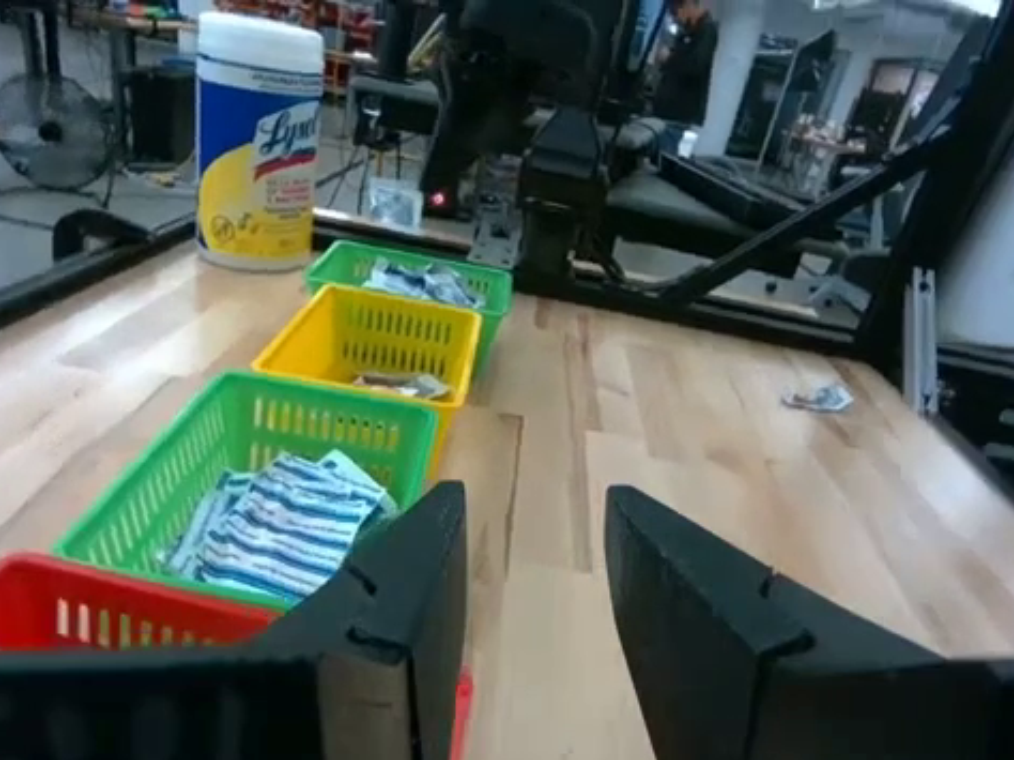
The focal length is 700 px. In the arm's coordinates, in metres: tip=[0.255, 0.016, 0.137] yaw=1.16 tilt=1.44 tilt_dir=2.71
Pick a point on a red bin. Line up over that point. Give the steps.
Red bin: at (48, 611)
Spot straight below the gripper: below the image
Error right in the image ≈ -0.136 m
Error up in the image ≈ 0.080 m
Image right, in the arm's axes = (cos(yaw), sin(yaw)) = (cos(1.16), sin(1.16)) = (0.399, 0.917)
Image up, in the arm's axes = (-sin(yaw), cos(yaw)) = (-0.917, 0.399)
Move = error right · image right + error up · image up = -0.136 · (0.399, 0.917) + 0.080 · (-0.917, 0.399) = (-0.128, -0.093) m
Goal = tip + move = (0.255, 0.016) + (-0.128, -0.093) = (0.127, -0.077) m
Length of the move = √((-0.128)² + (-0.093)²) = 0.158 m
Lined up to begin with (within 0.02 m)? 0.158 ≥ 0.02, so no
